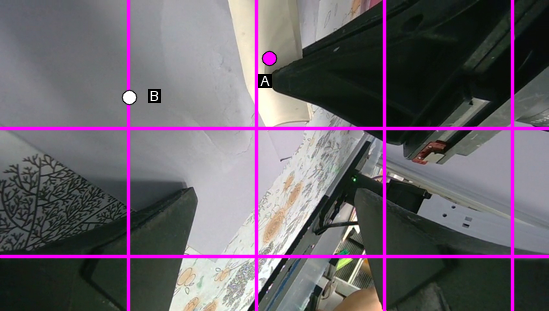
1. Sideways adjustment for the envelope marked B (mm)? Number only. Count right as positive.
-51
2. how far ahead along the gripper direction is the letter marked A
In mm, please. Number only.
58
